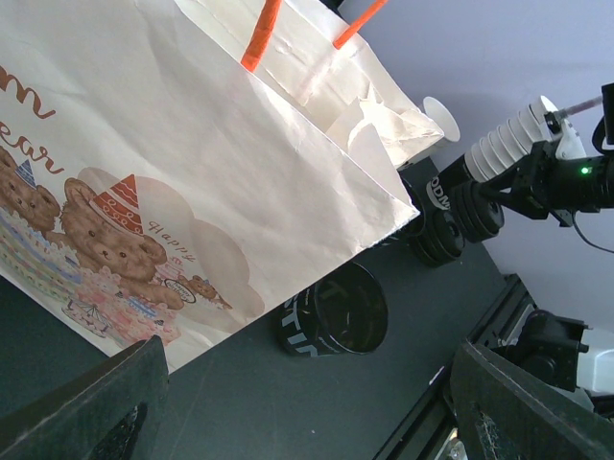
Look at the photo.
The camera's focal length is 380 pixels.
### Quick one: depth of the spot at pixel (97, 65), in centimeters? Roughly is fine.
13 centimeters.

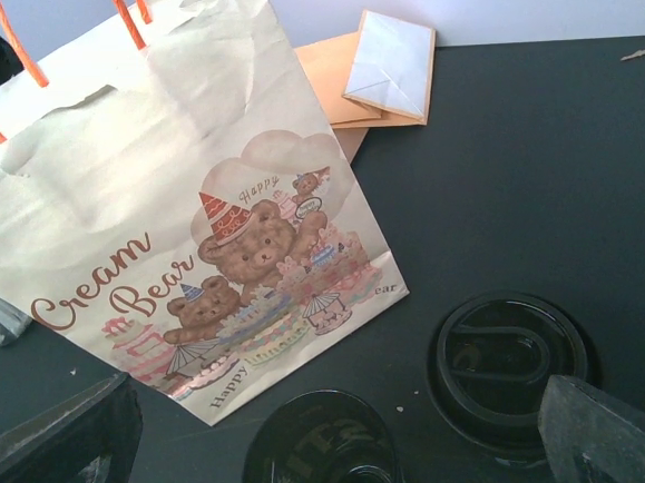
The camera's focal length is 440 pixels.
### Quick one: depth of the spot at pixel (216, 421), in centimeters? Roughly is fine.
37 centimeters.

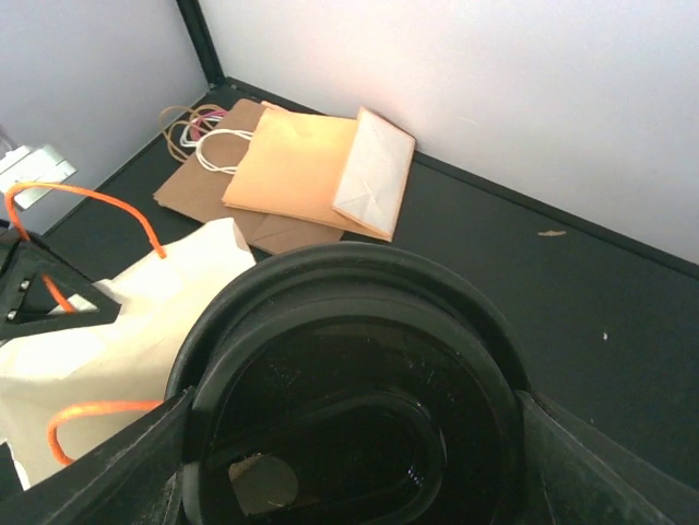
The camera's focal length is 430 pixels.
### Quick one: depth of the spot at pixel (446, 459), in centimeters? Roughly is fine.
9 centimeters.

